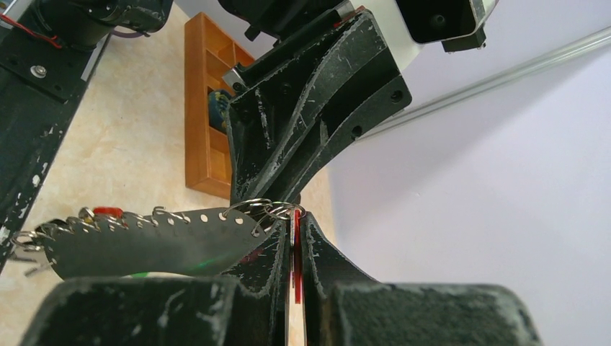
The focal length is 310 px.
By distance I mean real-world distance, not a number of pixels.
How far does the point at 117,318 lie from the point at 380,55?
17.8 cm

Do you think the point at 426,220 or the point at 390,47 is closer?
the point at 390,47

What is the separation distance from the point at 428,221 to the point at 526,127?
0.353 m

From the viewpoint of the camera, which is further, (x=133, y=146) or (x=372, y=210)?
(x=372, y=210)

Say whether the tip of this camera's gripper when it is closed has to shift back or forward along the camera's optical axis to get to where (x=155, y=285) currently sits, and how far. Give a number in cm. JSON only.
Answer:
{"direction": "back", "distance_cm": 11.6}

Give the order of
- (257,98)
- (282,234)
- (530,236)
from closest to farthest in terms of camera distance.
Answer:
(282,234), (257,98), (530,236)

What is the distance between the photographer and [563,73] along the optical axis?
81.3 centimetres

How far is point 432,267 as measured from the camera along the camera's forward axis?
77.1 centimetres

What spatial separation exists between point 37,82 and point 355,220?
781 millimetres

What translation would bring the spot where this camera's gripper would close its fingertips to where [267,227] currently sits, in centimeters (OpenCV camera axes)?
(-1.4, 0.5, 0.1)

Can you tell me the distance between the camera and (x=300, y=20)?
257 mm

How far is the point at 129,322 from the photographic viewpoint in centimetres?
3.1

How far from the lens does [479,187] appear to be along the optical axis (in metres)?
0.803

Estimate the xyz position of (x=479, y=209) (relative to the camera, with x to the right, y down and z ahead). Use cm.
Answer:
(43.7, 8.6, 77.9)

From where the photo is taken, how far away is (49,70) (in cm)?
34.6

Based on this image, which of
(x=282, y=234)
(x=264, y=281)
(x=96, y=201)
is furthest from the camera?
(x=96, y=201)

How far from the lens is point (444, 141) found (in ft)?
2.962

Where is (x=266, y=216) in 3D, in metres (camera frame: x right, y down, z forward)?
(-0.019, 0.020, 0.148)

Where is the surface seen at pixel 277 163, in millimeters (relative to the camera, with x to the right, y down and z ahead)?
(-14, -6, 154)

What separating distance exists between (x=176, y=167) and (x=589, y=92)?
966 millimetres

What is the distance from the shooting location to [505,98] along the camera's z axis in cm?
86.8

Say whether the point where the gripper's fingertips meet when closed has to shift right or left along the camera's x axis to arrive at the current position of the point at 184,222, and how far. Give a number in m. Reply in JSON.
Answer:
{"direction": "left", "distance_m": 0.060}

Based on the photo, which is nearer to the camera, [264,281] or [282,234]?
[264,281]

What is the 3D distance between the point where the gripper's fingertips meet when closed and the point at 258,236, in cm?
2.1

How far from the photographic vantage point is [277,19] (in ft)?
0.843

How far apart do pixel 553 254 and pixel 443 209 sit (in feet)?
0.807

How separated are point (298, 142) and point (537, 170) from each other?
2.699 ft
